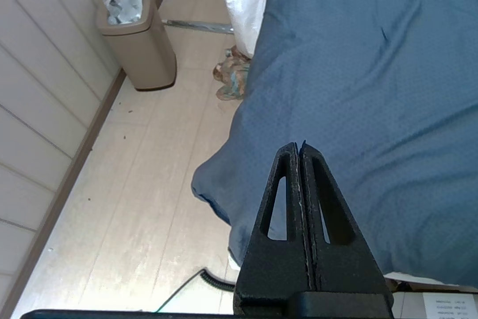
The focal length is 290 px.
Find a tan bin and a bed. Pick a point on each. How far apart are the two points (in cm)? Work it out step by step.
Tan bin: at (141, 49), depth ≈ 114.4 cm
Bed: at (410, 110), depth ≈ 38.7 cm
Difference in the image plane ≈ 80.5 cm
Depth difference = 114.4 - 38.7 = 75.7 cm
Distance = √(difference in the image plane² + depth difference²) = √(80.5² + 75.7²) = 110.5 cm
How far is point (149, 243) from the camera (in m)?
1.064
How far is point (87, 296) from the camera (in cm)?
99.4
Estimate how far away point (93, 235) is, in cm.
108.1
